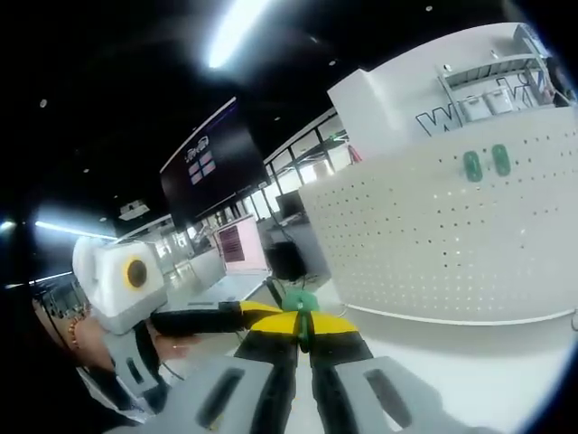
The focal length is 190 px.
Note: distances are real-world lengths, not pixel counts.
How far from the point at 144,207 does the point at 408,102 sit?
256.80 inches

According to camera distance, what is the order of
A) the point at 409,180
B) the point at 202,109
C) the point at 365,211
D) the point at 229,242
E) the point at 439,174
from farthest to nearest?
the point at 202,109
the point at 229,242
the point at 365,211
the point at 409,180
the point at 439,174

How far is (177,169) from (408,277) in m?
0.940

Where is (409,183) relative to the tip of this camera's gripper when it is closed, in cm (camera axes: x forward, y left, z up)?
(14.5, -16.6, 11.7)

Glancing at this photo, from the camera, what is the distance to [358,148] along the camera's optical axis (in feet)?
8.655

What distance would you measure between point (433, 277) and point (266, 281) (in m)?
0.566

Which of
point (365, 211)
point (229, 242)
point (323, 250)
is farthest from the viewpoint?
point (229, 242)

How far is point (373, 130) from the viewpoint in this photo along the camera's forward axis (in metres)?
2.343

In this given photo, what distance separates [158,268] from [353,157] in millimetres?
2839

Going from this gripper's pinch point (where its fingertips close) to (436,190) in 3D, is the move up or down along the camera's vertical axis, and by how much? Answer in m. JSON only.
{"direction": "up", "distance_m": 0.105}

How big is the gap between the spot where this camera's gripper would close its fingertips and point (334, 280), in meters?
0.420

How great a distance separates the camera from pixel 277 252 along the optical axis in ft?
8.861

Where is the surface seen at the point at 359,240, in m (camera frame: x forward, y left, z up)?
(0.401, -0.128, -0.041)

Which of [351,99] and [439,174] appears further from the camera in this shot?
[351,99]

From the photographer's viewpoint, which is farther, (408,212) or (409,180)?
(408,212)

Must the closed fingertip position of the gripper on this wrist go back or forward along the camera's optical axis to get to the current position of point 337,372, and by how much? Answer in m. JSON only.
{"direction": "back", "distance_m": 0.079}

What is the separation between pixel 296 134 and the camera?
14.417 ft

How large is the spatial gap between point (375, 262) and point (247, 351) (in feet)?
1.238

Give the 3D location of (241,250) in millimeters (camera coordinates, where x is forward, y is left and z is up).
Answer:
(806, 261, -127)

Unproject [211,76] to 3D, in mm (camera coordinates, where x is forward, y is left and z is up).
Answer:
(1629, 1086, 1770)

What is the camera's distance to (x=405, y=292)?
349 mm

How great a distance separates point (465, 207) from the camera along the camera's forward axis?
21.0cm

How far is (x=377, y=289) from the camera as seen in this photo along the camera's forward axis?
41.1 cm

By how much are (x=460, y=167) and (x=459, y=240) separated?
11.8 cm

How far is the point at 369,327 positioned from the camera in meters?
0.399

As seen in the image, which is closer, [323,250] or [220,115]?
[323,250]

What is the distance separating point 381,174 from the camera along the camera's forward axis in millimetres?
307
